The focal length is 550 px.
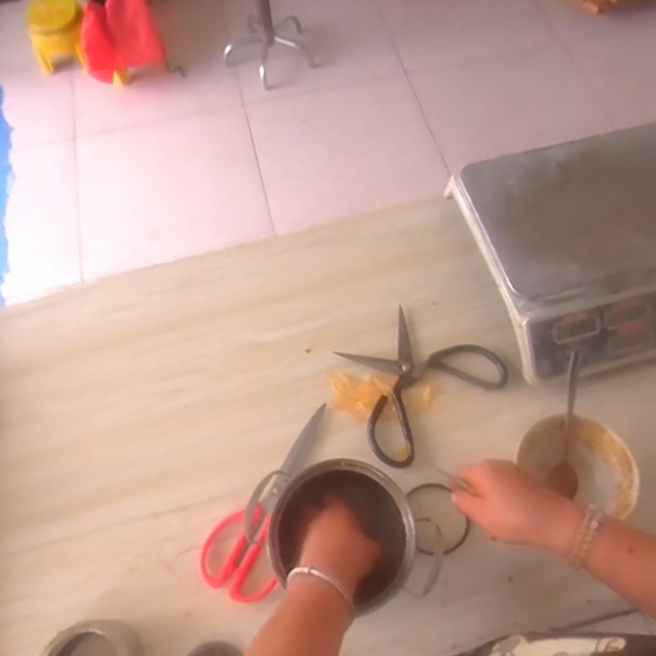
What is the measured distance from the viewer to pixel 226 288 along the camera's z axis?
0.830 metres

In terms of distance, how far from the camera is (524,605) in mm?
637

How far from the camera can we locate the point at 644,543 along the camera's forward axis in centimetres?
45.3

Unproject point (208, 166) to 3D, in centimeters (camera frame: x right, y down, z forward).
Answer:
(-43.6, -59.0, 203.9)

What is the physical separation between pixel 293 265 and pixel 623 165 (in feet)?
1.562

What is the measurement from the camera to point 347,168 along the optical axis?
2.140 meters

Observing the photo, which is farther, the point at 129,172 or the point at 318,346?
the point at 129,172

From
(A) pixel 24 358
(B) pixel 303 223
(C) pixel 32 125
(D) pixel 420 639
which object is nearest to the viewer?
(D) pixel 420 639

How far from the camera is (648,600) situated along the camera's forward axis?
0.435 m

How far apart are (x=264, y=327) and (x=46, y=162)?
1.786 meters

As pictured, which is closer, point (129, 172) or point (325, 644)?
point (325, 644)

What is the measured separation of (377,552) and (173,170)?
1.773m

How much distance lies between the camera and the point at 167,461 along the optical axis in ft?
2.414

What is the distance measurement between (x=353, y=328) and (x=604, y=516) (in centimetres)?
43.4

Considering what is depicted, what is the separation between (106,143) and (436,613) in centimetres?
220.2

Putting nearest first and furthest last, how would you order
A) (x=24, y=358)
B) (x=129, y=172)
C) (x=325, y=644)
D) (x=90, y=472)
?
(x=325, y=644) < (x=90, y=472) < (x=24, y=358) < (x=129, y=172)

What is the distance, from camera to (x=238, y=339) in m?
0.794

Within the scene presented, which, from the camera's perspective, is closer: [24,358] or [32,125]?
[24,358]

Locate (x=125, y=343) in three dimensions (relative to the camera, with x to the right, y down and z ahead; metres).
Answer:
(-0.292, 0.022, 0.800)

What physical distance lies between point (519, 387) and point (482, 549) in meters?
0.213

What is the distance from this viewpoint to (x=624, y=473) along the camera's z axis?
64.4cm

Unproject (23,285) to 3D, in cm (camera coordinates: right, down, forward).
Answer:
(-99.6, -13.8, 182.1)

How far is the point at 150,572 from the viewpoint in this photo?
2.187 feet
